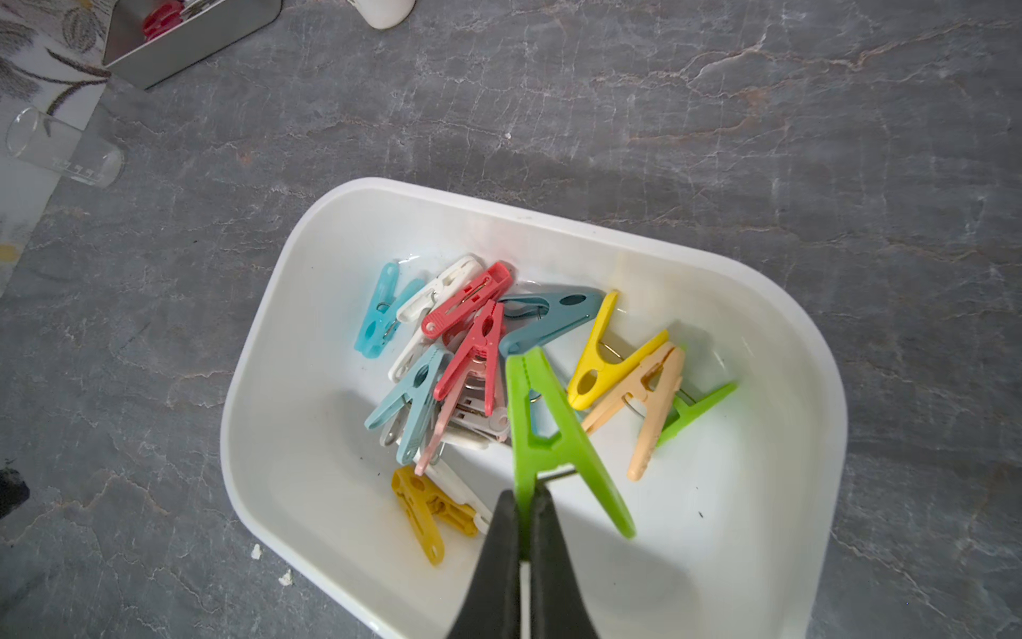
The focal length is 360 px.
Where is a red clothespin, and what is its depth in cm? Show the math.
Position in the image: (491, 285)
Edges: (425, 335), (509, 270)
Apparent size = sqrt((509 - 425)**2 + (335 - 270)**2) = 106 px
Physical size ~ 5.7 cm
Depth = focal length * physical size / apparent size = 360 * 5.7 / 106 = 19.4 cm
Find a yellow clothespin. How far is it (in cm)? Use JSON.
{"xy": [594, 378], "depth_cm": 18.4}
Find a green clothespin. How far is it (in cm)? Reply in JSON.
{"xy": [541, 453], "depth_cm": 8.5}
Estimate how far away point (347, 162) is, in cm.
28.1
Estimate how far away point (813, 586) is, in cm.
10.3
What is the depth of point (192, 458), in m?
0.273
